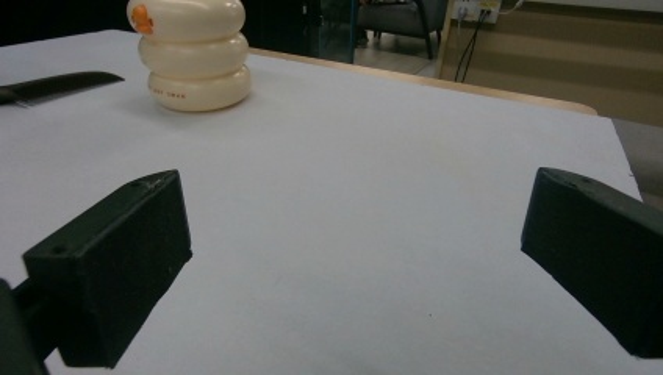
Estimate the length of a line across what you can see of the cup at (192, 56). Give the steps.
Real size ~ 9.5 cm
Edges: (139, 56), (246, 56)
Size in pixels = 246 - 139 = 107 px
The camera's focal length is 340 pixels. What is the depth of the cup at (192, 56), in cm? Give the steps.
Depth = focal length * real size / size in pixels = 340 * 9.5 / 107 = 30.2 cm
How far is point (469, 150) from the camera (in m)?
0.283
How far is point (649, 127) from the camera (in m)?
1.221
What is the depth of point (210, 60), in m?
0.310
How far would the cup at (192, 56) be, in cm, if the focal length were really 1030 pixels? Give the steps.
Depth = focal length * real size / size in pixels = 1030 * 9.5 / 107 = 91.4 cm
